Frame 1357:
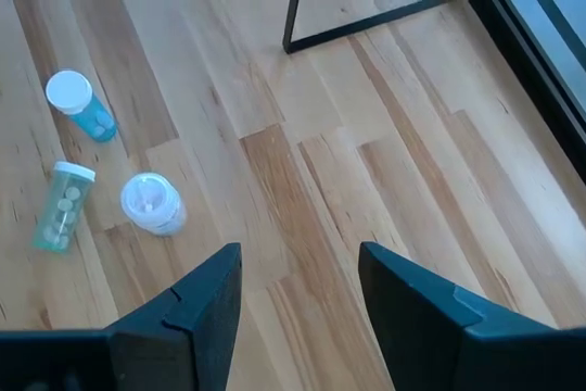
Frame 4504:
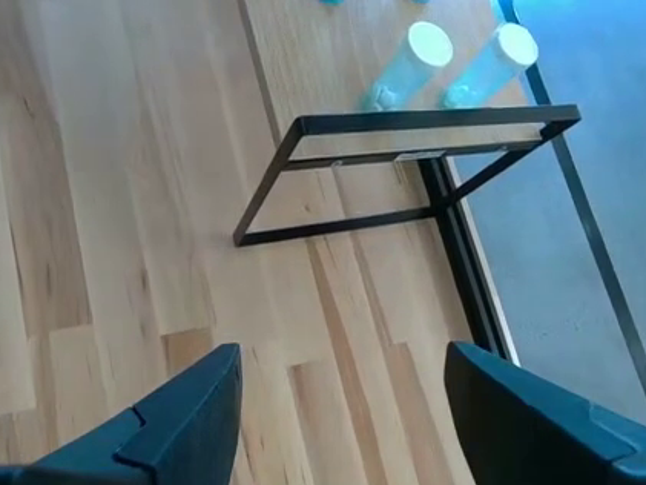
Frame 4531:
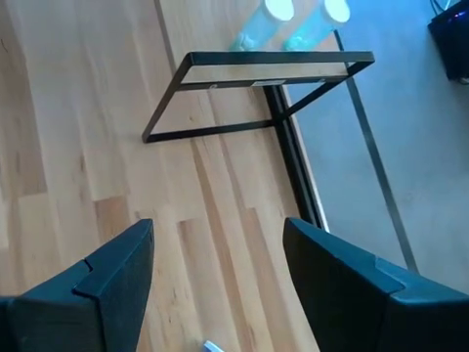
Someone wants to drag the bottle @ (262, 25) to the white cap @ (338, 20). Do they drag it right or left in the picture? right
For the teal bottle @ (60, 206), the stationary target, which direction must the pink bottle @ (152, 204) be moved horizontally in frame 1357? left
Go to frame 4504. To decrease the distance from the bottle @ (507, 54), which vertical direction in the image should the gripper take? up
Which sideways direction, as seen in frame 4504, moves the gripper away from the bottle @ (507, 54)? left
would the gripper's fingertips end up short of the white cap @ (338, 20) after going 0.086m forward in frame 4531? yes
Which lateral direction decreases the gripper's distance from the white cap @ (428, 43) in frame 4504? right
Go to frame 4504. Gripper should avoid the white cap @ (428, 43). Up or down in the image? down
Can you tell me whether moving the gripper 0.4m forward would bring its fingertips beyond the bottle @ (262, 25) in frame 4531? yes
